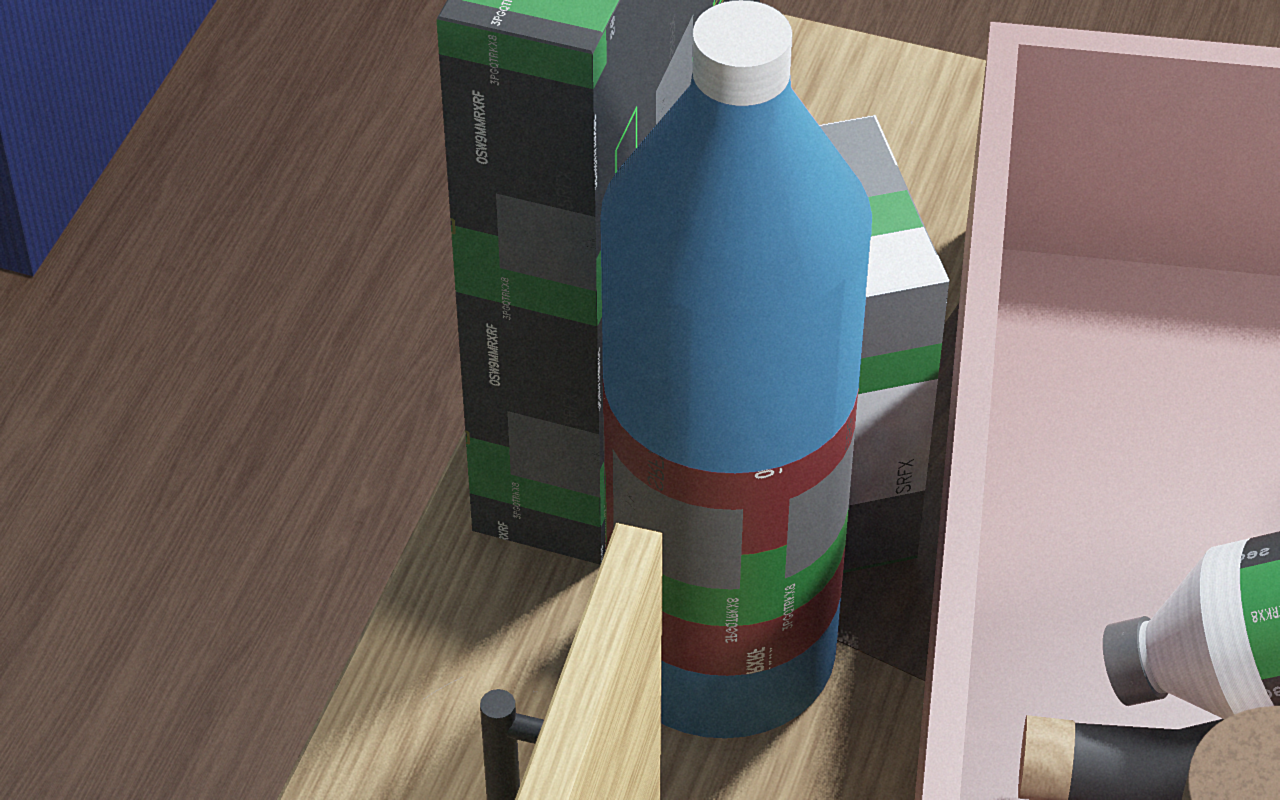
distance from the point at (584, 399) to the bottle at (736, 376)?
Approx. 14.5 centimeters
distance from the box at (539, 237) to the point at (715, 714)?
Approx. 19.5 centimeters
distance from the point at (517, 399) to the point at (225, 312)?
Approx. 117.5 centimeters
